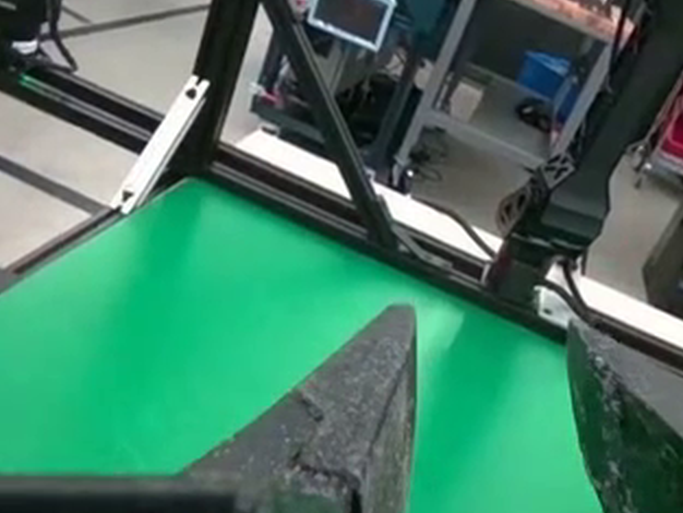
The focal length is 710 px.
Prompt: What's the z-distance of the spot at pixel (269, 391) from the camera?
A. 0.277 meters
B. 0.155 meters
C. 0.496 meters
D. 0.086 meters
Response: C

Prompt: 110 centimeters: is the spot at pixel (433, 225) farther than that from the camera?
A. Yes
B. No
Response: B

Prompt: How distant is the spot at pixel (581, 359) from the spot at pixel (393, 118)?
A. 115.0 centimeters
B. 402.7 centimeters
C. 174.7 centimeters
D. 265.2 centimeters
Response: D

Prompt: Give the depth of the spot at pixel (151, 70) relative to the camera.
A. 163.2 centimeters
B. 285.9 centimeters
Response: B

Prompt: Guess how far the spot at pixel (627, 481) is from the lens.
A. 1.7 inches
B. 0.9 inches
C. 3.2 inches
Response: C

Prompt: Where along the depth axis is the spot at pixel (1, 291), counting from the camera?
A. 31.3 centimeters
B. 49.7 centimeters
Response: B

